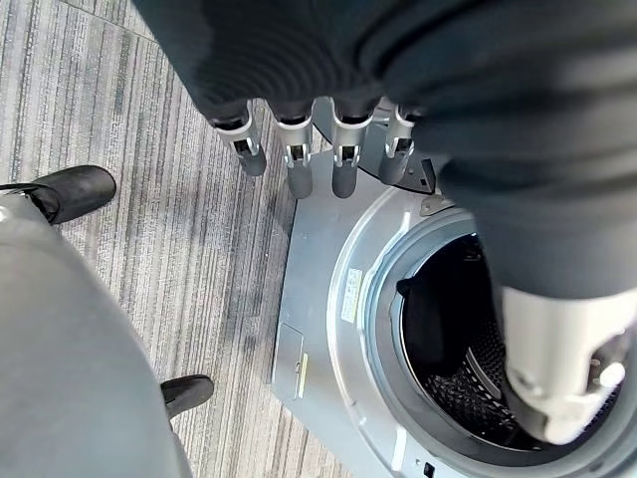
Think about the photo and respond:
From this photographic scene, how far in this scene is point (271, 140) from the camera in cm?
63.0

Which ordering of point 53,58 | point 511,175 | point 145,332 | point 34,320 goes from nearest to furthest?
point 511,175 → point 34,320 → point 53,58 → point 145,332

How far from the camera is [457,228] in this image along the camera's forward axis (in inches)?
16.34

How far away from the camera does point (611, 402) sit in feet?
0.928

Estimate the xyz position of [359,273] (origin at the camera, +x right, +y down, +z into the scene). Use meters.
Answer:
(0.057, 0.026, 0.513)

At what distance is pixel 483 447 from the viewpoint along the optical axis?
0.367 m

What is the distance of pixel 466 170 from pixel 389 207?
41.7cm

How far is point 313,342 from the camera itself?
57.5 centimetres

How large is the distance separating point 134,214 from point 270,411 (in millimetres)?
535

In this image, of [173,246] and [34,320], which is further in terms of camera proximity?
[173,246]

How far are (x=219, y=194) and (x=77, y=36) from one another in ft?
0.964

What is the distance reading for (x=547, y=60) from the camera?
46 mm

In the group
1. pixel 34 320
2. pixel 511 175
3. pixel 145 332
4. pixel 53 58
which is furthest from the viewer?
pixel 145 332

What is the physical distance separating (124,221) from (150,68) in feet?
0.820

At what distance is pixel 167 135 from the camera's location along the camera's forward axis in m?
0.527

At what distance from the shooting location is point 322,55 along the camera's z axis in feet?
0.214

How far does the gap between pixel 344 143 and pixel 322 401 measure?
50.0 cm

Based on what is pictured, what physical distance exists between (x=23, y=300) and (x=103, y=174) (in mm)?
394

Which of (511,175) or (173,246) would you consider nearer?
(511,175)

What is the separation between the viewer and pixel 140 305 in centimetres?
54.9

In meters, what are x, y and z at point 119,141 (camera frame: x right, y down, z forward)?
(-0.325, -0.183, 0.491)

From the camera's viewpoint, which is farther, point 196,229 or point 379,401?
point 196,229

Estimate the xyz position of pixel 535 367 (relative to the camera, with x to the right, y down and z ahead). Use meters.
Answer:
(0.058, 0.030, 0.086)
